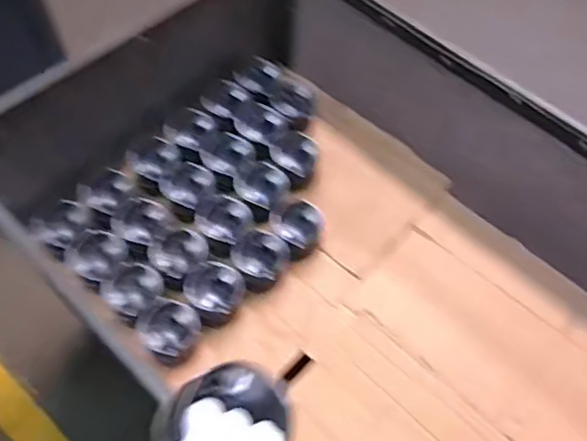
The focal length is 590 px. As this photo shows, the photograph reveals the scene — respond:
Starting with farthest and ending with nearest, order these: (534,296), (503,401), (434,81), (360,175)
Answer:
1. (434,81)
2. (360,175)
3. (534,296)
4. (503,401)

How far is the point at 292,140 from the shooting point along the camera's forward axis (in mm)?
1142

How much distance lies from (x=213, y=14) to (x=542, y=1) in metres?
0.88

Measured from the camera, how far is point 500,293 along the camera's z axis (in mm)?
1080

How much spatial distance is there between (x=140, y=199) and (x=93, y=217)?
102 mm

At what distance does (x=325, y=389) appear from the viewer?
3.173 ft

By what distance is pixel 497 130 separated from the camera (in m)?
1.48

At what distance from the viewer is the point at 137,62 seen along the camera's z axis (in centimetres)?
115.9

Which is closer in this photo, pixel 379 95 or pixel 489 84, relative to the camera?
pixel 489 84

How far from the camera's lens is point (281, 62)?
1.30 metres

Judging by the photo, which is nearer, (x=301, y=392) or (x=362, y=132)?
(x=301, y=392)

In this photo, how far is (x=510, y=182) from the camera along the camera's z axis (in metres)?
1.49

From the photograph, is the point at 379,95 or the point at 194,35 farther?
the point at 379,95

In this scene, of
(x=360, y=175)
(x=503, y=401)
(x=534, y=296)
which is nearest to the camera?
(x=503, y=401)

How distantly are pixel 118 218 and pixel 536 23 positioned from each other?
1160mm

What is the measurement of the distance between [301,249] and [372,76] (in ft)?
2.18

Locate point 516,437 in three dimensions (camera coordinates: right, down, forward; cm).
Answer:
(34.7, 33.9, 92.2)

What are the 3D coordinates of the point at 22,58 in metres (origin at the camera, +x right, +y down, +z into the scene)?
(-0.633, -0.380, 1.384)

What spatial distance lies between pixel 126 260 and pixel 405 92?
2.824 ft

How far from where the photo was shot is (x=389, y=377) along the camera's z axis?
3.090ft

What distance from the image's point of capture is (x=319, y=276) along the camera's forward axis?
1067 millimetres

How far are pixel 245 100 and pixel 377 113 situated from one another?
0.48m

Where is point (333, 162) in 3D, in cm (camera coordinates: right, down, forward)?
(8.0, -11.8, 119.8)
